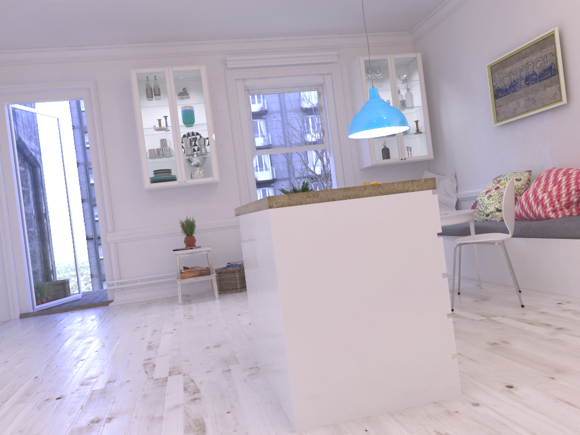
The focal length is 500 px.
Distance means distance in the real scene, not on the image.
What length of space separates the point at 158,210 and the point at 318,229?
434 centimetres

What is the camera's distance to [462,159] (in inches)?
227

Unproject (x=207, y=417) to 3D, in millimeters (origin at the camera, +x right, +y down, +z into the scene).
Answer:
(-333, 803, 2015)

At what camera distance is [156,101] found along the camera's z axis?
5470mm

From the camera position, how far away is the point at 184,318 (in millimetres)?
4283

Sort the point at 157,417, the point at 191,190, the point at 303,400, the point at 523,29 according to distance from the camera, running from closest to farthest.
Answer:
the point at 303,400 → the point at 157,417 → the point at 523,29 → the point at 191,190

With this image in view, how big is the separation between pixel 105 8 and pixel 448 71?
12.3 ft

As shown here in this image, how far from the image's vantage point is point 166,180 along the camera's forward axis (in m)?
5.48

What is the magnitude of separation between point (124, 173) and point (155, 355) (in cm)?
315

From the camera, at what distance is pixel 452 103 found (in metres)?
5.82

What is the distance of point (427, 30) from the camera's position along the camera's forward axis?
6.16 m

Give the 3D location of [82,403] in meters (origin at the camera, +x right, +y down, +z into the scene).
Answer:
(-0.98, 0.88, 2.38)

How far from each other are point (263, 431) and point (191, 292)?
4140 mm

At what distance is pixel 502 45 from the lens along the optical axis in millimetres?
4856

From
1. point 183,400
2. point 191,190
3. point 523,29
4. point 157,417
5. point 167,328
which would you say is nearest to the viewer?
point 157,417

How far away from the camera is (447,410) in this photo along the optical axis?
180 centimetres

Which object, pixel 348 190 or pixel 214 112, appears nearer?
pixel 348 190

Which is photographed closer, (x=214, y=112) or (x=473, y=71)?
(x=473, y=71)

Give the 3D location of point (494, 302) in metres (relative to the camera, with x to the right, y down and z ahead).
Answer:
(1.41, 0.58, 3.46)

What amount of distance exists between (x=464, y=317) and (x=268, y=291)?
1.65m

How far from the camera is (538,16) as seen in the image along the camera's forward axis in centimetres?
434

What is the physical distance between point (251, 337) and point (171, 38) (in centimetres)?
388

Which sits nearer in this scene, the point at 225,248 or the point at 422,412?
the point at 422,412
